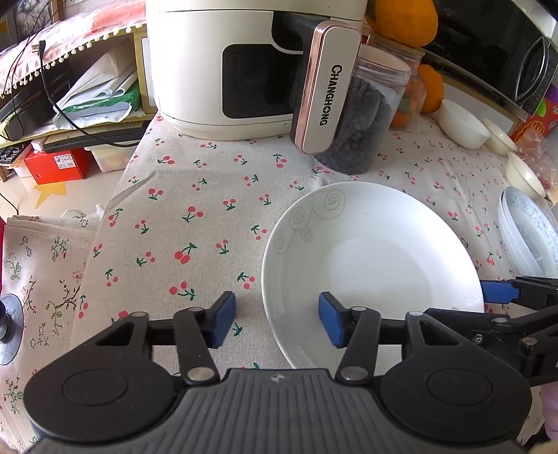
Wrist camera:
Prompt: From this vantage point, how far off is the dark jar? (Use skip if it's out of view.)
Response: 0.196 meters

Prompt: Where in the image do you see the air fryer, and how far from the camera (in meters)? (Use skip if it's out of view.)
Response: x=244, y=70, 0.184 meters

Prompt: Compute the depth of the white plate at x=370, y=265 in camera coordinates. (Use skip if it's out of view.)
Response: 0.188 meters

